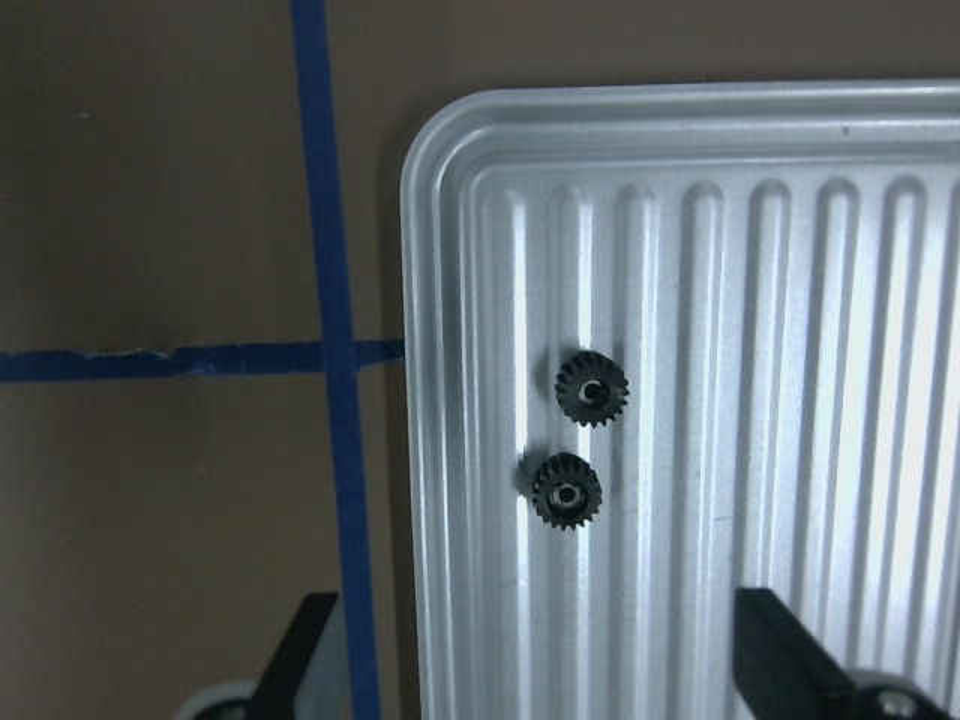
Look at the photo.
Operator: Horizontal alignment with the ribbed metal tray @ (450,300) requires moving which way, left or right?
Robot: Left
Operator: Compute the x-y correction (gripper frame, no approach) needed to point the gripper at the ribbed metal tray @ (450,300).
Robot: 22 mm to the left, 69 mm up
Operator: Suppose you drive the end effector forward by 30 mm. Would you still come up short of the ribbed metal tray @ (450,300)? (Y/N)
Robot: Y
